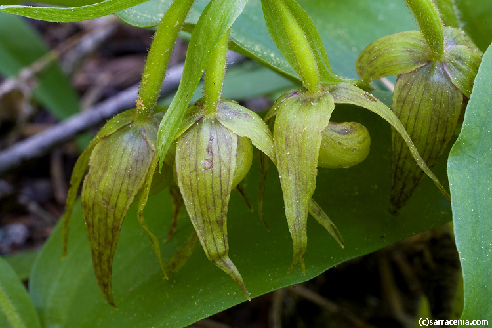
Q: What's the minimum gripper opening that fits around the clustered lady's slipper seen at (x=421, y=94)?
a: 5.0 centimetres
b: 2.7 centimetres
c: 1.5 centimetres
A: c
Q: In the real world, how long is the narrow twisted petal seen at (x=84, y=166)?
a: 3.6 centimetres
b: 2.2 centimetres
A: b
Q: Longest side of the green sepal seen at (x=115, y=191) — how long?
a: 1.3 centimetres
b: 4.3 centimetres
c: 2.3 centimetres
A: c
Q: What is the longest dimension of the clustered lady's slipper seen at (x=421, y=94)?
A: 2.9 centimetres
